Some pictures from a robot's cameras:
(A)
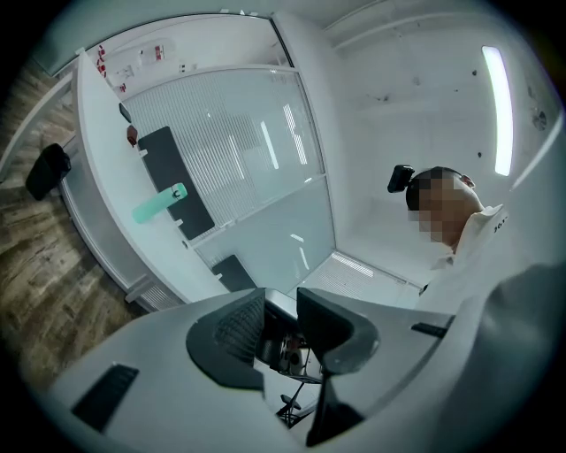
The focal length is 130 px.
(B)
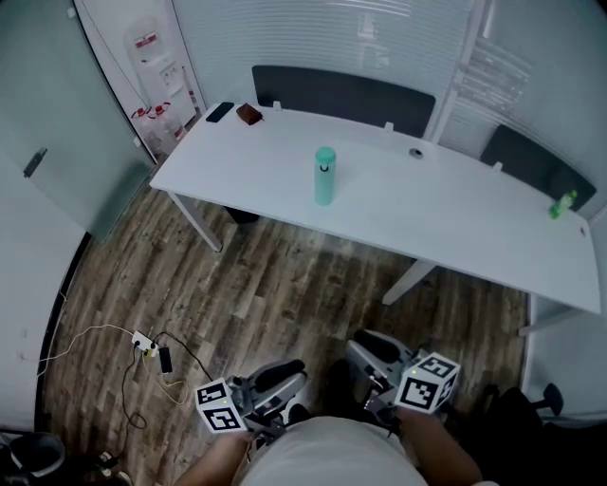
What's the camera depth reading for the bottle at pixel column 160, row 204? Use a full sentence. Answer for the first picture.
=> The depth of the bottle at pixel column 160, row 204 is 0.39 m.
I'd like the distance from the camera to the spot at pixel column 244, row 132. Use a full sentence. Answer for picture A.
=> The camera's distance to the spot at pixel column 244, row 132 comes out to 0.95 m.
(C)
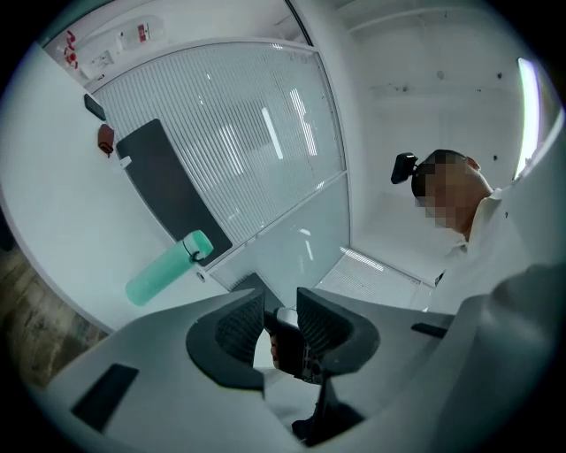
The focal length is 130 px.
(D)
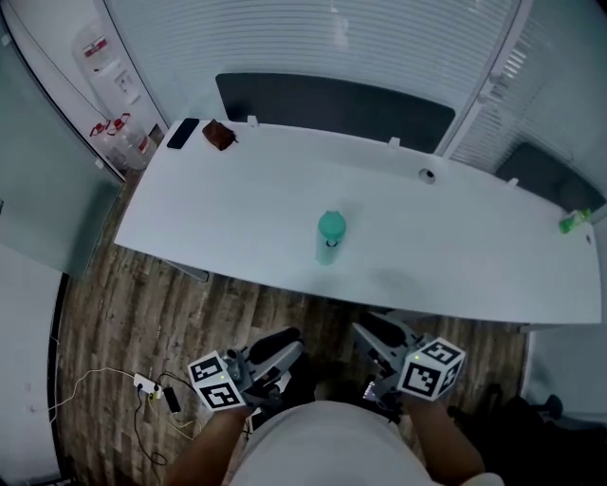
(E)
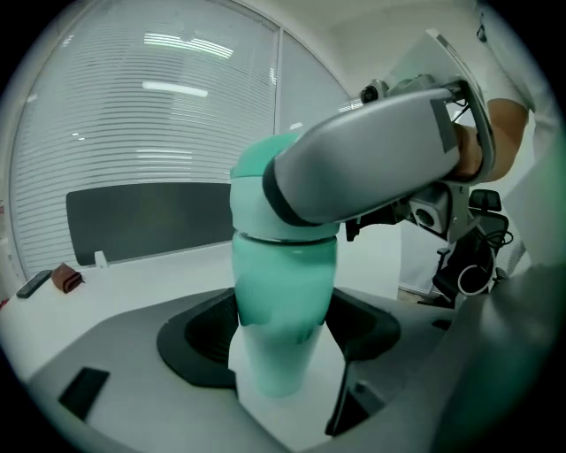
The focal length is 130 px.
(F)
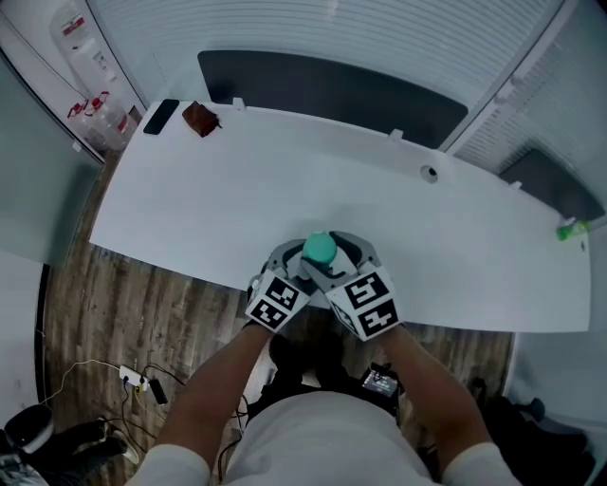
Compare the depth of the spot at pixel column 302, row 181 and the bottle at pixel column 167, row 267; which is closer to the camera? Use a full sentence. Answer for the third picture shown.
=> The nearer to the camera, of the spot at pixel column 302, row 181 and the bottle at pixel column 167, row 267, is the bottle at pixel column 167, row 267.
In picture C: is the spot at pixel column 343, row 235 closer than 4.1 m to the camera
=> Yes.
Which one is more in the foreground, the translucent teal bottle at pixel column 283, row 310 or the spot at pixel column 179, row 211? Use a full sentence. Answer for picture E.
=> Between the translucent teal bottle at pixel column 283, row 310 and the spot at pixel column 179, row 211, the one that comes first in depth is the translucent teal bottle at pixel column 283, row 310.
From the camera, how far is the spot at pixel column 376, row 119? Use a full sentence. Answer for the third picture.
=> The distance between the lens and the spot at pixel column 376, row 119 is 1.14 m.
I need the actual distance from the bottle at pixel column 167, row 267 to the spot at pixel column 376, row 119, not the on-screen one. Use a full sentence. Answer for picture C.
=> Going straight from the bottle at pixel column 167, row 267 to the spot at pixel column 376, row 119 covers 2.11 m.
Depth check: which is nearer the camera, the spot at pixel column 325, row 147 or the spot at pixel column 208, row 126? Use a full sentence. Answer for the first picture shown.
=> When the spot at pixel column 325, row 147 and the spot at pixel column 208, row 126 are compared by distance to the camera, the closer is the spot at pixel column 208, row 126.
